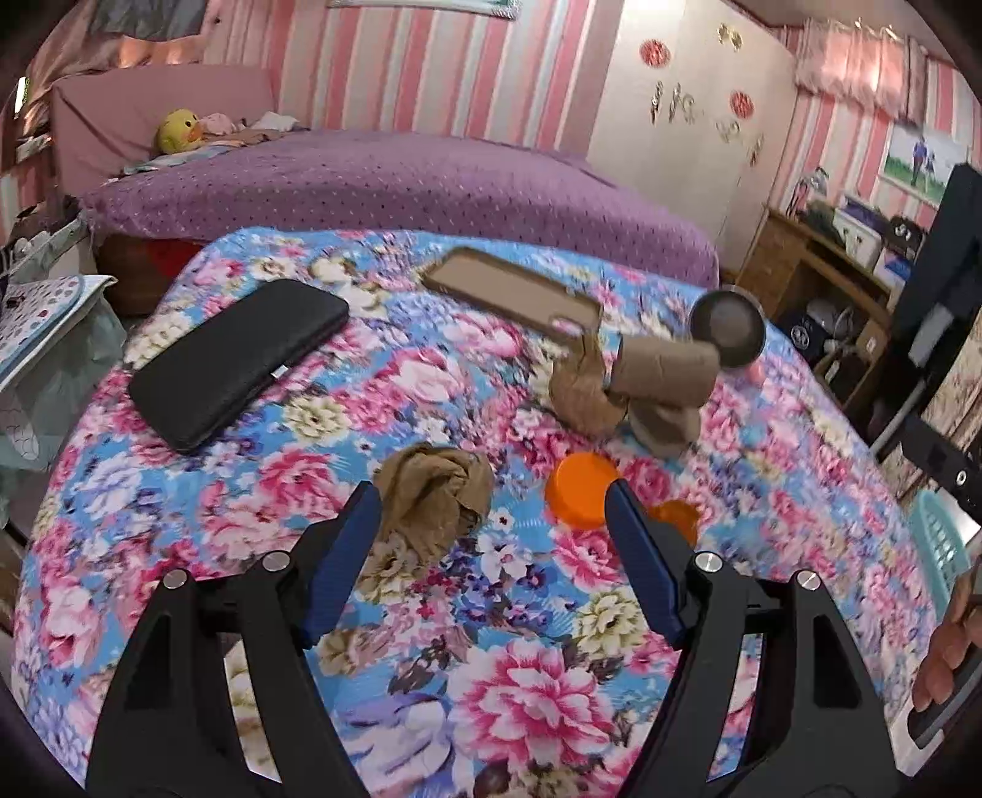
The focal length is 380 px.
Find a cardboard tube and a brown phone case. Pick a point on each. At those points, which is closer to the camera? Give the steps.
Cardboard tube: pixel (666, 375), depth ≈ 17.7 cm
Brown phone case: pixel (510, 292), depth ≈ 30.8 cm
Depths: 17.7 < 30.8
Closer: cardboard tube
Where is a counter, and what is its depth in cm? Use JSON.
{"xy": [522, 688], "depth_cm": 10.6}
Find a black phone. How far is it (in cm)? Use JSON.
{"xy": [240, 363], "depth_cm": 18.0}
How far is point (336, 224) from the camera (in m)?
0.795
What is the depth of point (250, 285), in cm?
24.7
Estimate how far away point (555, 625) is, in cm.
12.8
